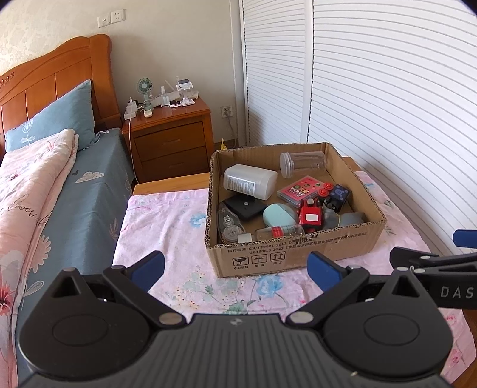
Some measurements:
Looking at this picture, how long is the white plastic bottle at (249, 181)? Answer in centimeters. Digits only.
9.2
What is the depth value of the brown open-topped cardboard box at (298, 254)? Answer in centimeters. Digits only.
27.7
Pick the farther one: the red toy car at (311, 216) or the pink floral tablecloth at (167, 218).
pink floral tablecloth
